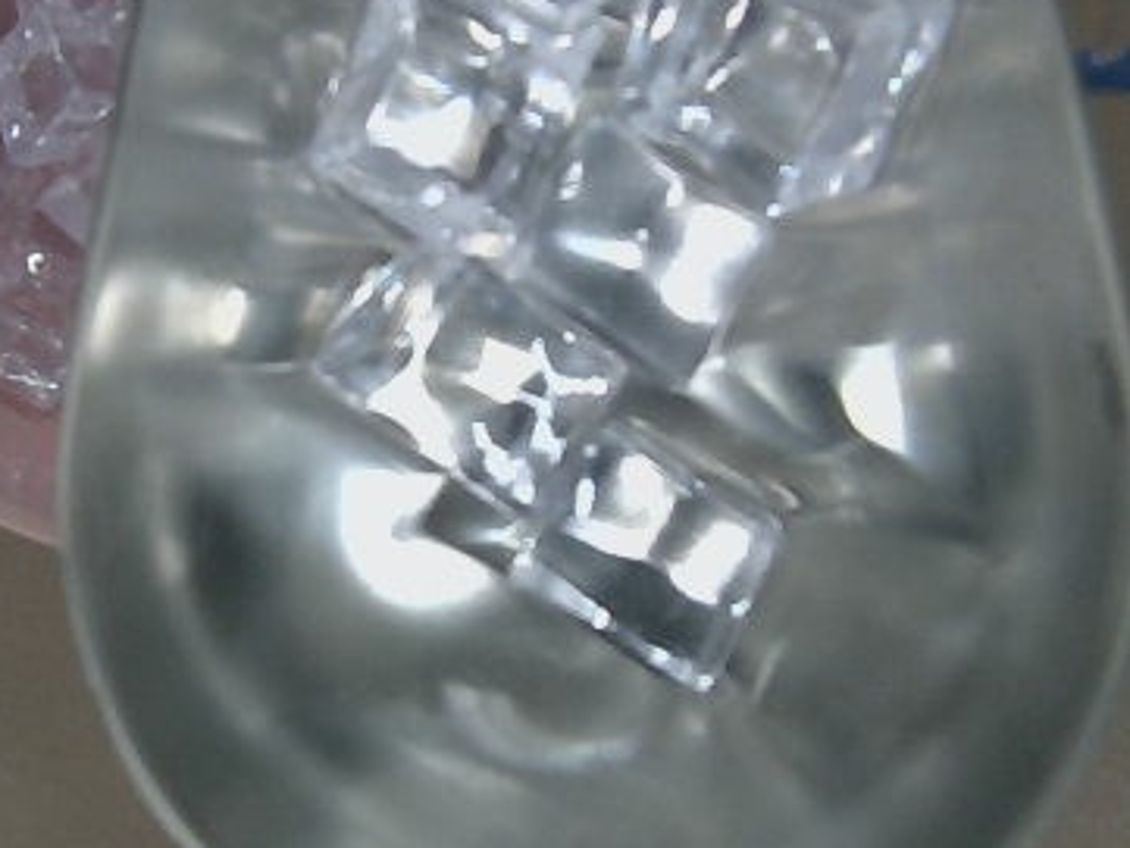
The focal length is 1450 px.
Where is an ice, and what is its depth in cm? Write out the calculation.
Pixel: (436, 352)
Opposite edges: (351, 299), (576, 440)
Size in pixels = √((576 - 351)² + (440 - 299)²) = 266 px
Real size ≈ 2.9 cm
Depth = focal length × real size / size in pixels = 1450 × 2.9 / 266 = 15.8 cm
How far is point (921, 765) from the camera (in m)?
0.139
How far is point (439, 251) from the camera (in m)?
0.160
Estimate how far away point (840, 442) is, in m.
0.145
